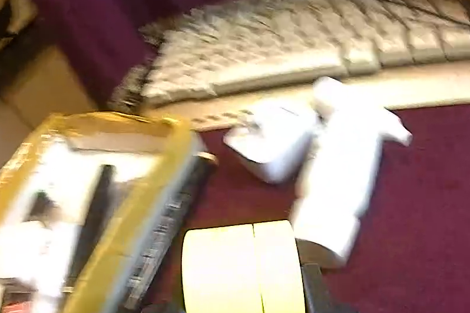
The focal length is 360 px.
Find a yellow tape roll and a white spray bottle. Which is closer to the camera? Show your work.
Yellow tape roll: at (241, 276), depth ≈ 9.5 cm
White spray bottle: at (339, 175), depth ≈ 16.8 cm
Comparison: 9.5 < 16.8
Closer: yellow tape roll
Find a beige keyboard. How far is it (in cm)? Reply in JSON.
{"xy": [440, 26], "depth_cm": 21.2}
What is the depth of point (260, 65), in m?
0.27
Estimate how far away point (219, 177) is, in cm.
24.5
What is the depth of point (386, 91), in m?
0.23
